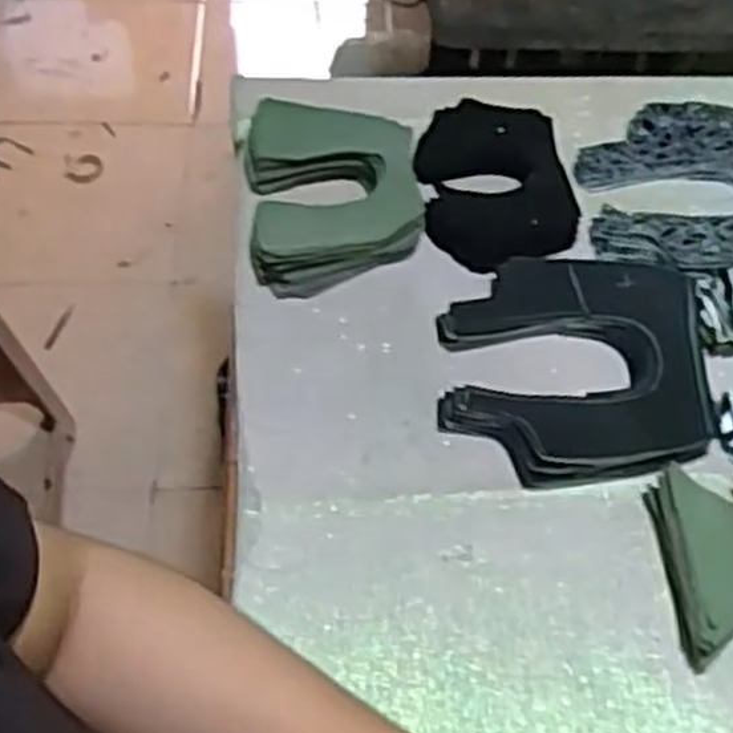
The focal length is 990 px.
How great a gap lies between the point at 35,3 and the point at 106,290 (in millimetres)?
776

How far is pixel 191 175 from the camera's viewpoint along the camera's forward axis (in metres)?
1.873

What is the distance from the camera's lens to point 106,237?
174.8 centimetres

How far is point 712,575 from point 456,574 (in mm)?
159

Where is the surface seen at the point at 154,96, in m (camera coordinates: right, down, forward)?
(-0.425, -0.544, 2.031)

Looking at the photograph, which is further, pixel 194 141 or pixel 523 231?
pixel 194 141

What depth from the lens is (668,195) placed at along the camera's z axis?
2.763ft

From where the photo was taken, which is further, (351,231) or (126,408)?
(126,408)

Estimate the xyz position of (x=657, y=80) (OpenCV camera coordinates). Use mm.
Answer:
(276, -271, 928)

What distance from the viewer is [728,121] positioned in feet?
2.785

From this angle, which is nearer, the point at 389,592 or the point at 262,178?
the point at 389,592

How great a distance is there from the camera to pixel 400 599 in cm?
62.6

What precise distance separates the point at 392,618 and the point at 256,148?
0.395 meters

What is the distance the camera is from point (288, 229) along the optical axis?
0.755 metres

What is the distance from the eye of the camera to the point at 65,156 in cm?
185.5

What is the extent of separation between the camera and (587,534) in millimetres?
653

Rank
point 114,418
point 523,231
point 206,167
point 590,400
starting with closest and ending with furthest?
point 590,400, point 523,231, point 114,418, point 206,167

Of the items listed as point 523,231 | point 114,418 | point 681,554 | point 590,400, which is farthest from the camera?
point 114,418

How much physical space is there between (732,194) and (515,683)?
46.5 cm

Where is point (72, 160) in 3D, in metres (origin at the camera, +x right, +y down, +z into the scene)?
(-0.537, -0.377, 1.852)

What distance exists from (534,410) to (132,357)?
1.069m

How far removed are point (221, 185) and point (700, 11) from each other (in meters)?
1.067

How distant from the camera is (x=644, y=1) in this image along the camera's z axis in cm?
101.9
